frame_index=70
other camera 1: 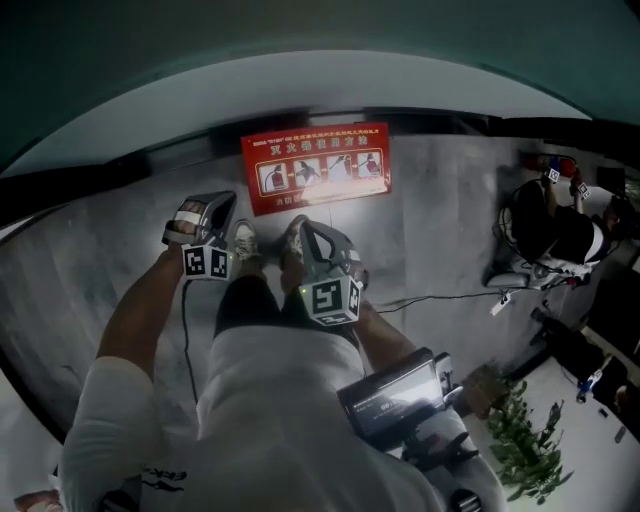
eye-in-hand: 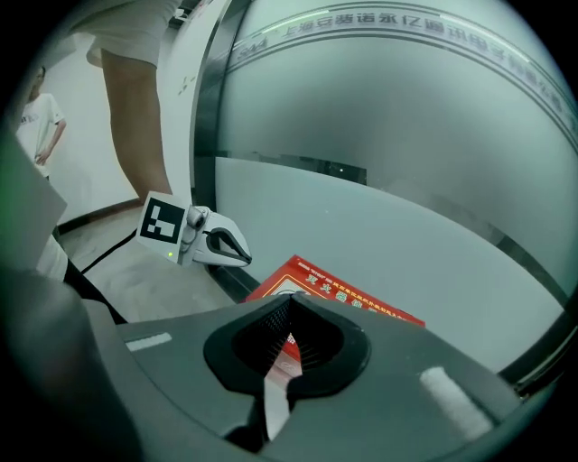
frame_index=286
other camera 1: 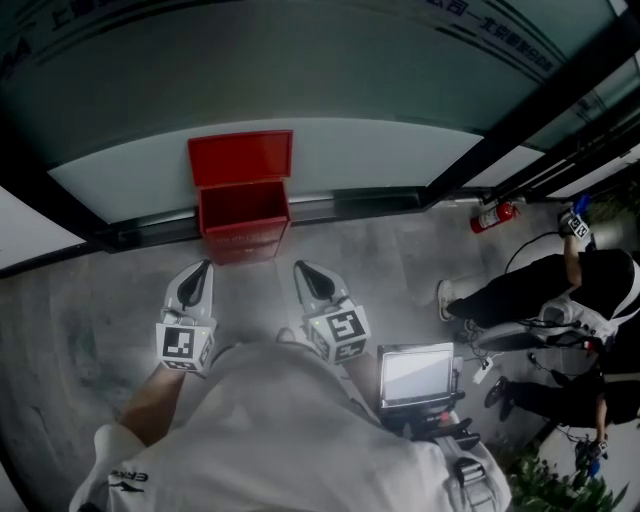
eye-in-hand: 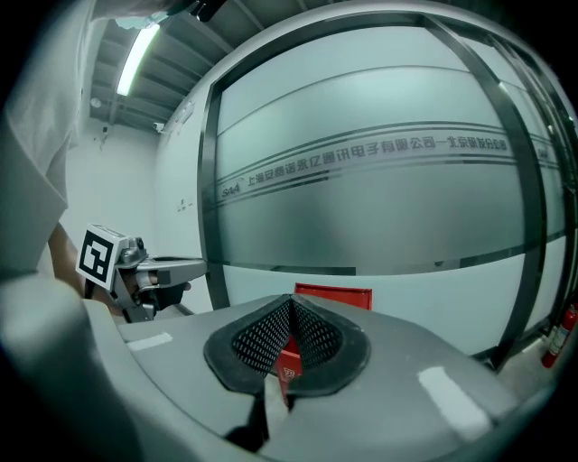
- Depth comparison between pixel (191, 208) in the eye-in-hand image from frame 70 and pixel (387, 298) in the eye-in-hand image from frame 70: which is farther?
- pixel (387, 298) in the eye-in-hand image from frame 70
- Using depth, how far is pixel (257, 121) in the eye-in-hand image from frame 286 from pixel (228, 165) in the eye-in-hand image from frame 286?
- 0.389 meters
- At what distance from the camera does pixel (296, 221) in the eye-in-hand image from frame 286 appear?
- 0.721 meters
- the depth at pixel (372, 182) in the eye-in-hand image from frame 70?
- 0.285 meters
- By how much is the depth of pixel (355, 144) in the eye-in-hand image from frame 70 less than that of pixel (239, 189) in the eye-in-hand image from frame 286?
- 0.625 meters
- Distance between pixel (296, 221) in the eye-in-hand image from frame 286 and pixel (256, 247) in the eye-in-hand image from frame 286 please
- 0.335 meters
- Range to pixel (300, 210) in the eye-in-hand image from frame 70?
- 0.428 meters
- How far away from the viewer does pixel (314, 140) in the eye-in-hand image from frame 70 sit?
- 0.324 meters
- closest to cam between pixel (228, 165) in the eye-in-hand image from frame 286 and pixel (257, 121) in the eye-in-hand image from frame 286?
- pixel (257, 121) in the eye-in-hand image from frame 286
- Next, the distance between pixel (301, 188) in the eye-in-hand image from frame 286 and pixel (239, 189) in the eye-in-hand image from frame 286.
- 0.461 meters
